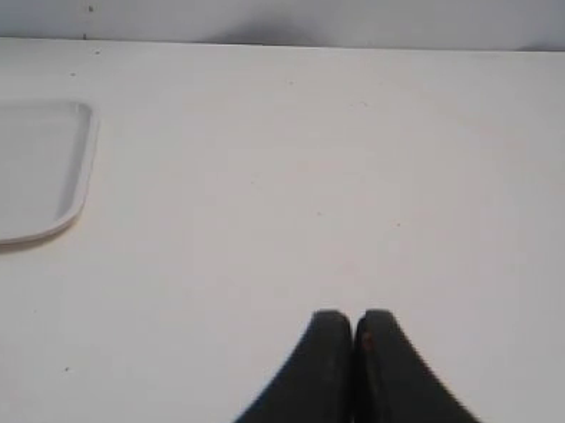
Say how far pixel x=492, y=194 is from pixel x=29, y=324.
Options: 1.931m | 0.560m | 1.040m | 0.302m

0.302m

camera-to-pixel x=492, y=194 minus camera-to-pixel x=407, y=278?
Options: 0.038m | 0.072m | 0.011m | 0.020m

0.072m

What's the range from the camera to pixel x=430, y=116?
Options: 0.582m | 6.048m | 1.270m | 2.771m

0.582m

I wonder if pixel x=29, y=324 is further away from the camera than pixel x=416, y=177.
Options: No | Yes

No

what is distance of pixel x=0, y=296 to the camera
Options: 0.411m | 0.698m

0.411m

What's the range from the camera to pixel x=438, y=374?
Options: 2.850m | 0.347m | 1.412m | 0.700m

0.347m

